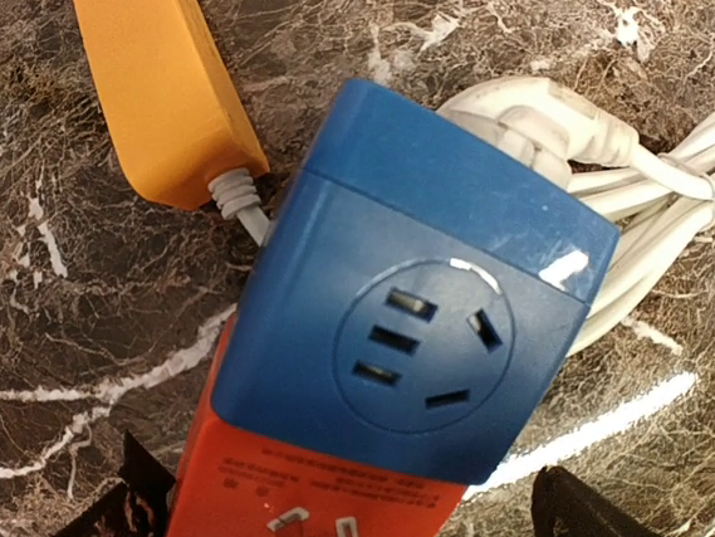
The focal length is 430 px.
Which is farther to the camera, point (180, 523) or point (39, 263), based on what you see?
point (39, 263)

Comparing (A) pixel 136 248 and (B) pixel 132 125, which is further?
(A) pixel 136 248

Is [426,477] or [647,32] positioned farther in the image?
[647,32]

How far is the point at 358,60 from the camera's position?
14.5 cm

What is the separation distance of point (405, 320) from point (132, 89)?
0.301 feet

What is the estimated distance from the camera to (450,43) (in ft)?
0.47

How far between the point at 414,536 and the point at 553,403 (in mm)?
89

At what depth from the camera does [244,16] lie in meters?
0.14

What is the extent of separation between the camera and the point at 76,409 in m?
0.15

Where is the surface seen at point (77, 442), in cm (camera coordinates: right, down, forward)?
(-12.1, 7.5, 14.9)

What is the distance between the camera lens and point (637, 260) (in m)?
0.12

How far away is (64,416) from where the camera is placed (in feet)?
0.49

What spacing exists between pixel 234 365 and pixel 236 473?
25mm

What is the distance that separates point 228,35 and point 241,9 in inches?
0.51

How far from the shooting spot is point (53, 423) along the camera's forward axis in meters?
0.15

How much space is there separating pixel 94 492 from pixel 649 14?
33.2 cm

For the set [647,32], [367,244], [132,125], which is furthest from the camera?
[647,32]

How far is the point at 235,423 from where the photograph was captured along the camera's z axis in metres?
0.07

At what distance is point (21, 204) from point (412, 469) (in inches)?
7.22

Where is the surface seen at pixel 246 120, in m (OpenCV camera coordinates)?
(-0.038, -0.051, 0.138)

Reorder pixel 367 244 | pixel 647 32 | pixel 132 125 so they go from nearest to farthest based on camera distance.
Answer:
pixel 367 244 < pixel 132 125 < pixel 647 32

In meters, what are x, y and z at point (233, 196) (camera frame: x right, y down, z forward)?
(-0.036, -0.021, 0.121)

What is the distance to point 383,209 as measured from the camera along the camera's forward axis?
6.7 centimetres
